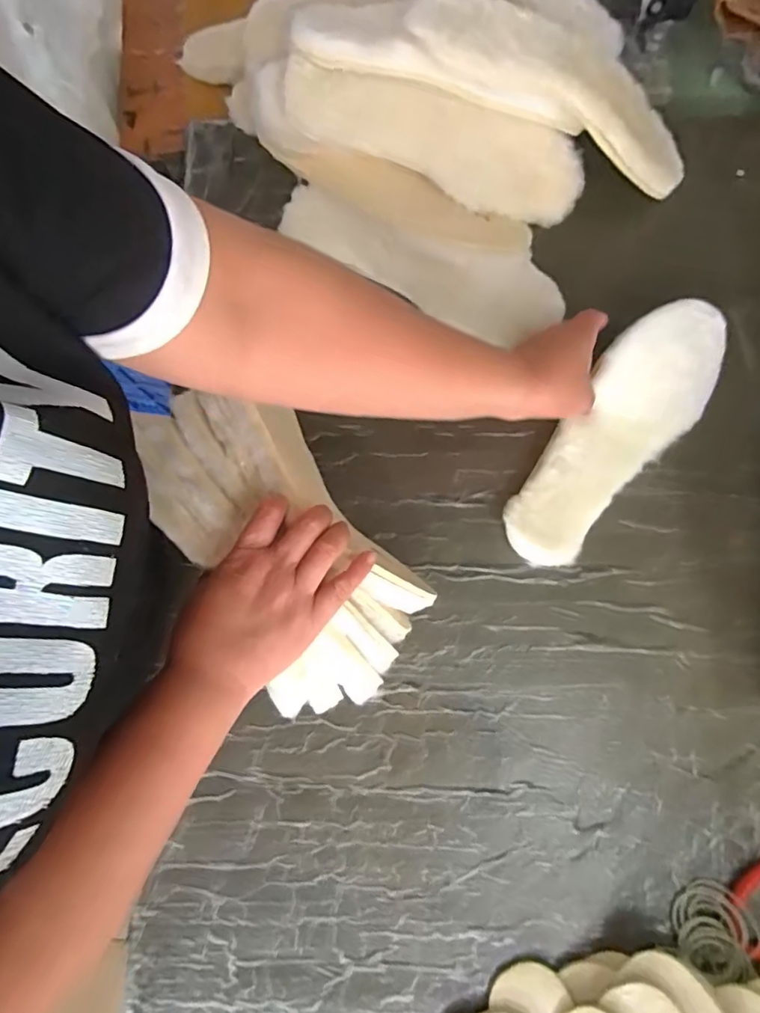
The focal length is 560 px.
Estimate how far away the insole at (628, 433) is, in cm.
48.5
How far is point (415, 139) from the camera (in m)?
0.487
